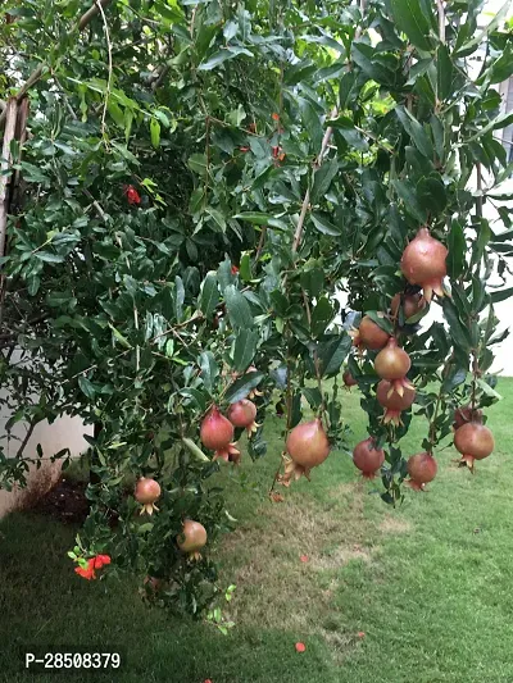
> What's the camera's distance to the green leaf near (444, 73)?
Options: 1.2 m | 0.6 m | 5.3 m | 2.6 m
1.2 m
> Measure the ripe red pomegranate near (425, 263) for me, longest side. I need it in m.
0.1 m.
> Of the thin branch near (308, 192) and the ripe red pomegranate near (425, 263), which sits deeper in the scene?
Options: the thin branch | the ripe red pomegranate
the thin branch
> Quick check: the ripe red pomegranate near (425, 263) wider than 0.08 m?
Options: No | Yes
No
